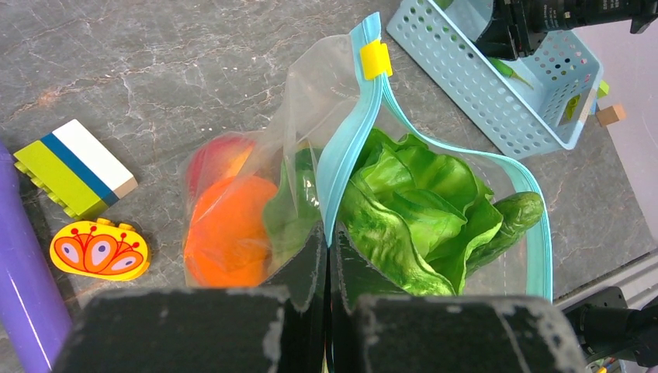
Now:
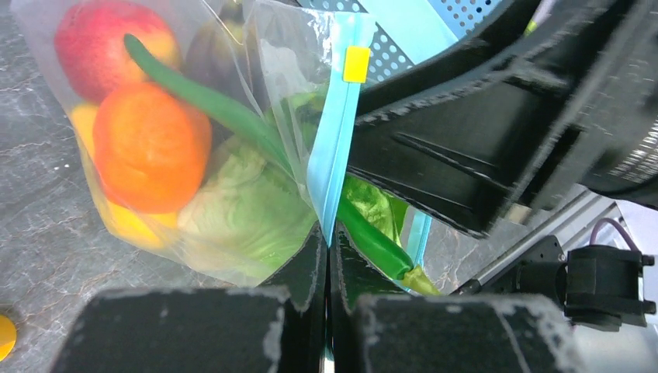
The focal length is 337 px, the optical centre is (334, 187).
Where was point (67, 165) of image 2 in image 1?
[210, 129]
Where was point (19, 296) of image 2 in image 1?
[158, 227]
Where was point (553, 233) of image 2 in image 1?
[618, 285]
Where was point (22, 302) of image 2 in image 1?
[160, 233]
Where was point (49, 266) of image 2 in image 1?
[184, 208]
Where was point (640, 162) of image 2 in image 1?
out of view
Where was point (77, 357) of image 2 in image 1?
on the gripper
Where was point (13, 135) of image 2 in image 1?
[178, 97]
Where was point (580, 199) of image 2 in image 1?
[645, 258]
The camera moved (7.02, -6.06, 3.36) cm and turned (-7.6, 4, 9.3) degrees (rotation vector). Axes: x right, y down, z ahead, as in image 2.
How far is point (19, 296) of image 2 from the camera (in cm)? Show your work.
Same point in image 1: (158, 227)
Lens distortion: small
Corrected for the turn = (158, 227) rotated by (7.6, -4, -9.3) degrees = (135, 214)
Parallax in x = 135 − 19 = 116 px
Pixels from centre = 135 − 334 = -199 px
Depth = (focal length × move right − pixels from centre × move ahead) ÷ parallax = (337 × 7.02 − (-199) × 3.36) ÷ 116 = (2365.74 − (-668.64)) ÷ 116 = 3034.38 ÷ 116 = 26.2 cm
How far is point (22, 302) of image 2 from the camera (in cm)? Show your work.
Same point in image 1: (160, 233)
Lens distortion: small
Corrected for the turn = (160, 233) rotated by (7.6, -4, -9.3) degrees = (139, 219)
Parallax in x = 139 − 22 = 117 px
Pixels from centre = 139 − 334 = -195 px
Depth = (focal length × move right − pixels from centre × move ahead) ÷ parallax = (337 × 7.02 − (-195) × 3.36) ÷ 117 = (2365.74 − (-655.2)) ÷ 117 = 3020.94 ÷ 117 = 25.8 cm
